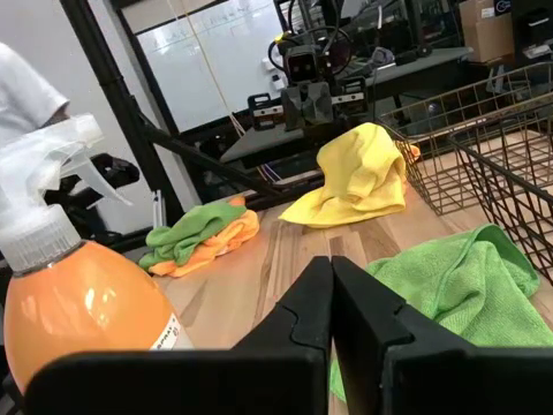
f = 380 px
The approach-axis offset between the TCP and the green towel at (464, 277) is 190 mm.
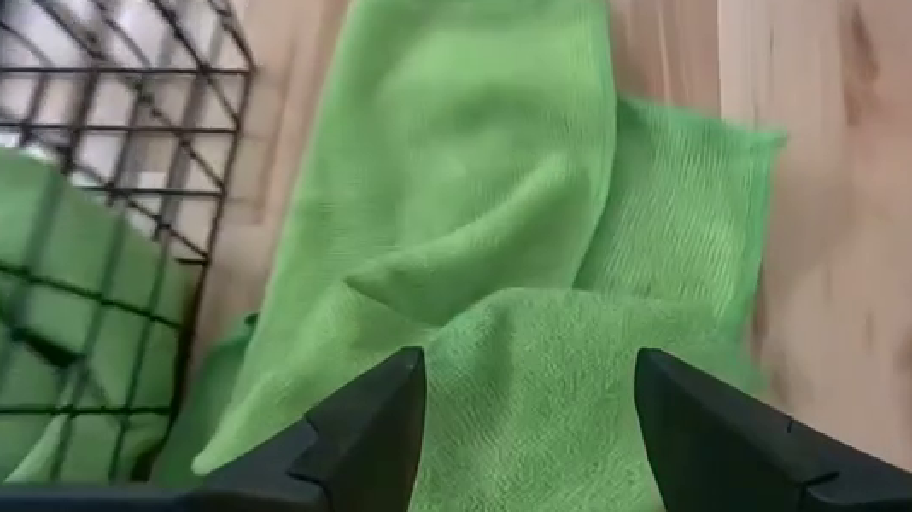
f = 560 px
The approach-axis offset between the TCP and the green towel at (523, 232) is 88 mm.
